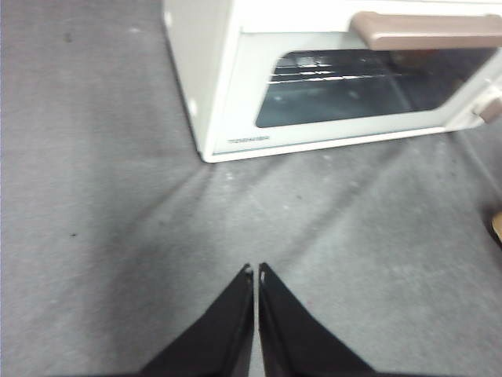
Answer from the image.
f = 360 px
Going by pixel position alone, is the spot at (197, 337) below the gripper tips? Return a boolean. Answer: True
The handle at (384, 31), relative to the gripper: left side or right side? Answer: Right
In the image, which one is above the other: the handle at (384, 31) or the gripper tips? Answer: The handle at (384, 31)
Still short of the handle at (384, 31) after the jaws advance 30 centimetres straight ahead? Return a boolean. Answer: False
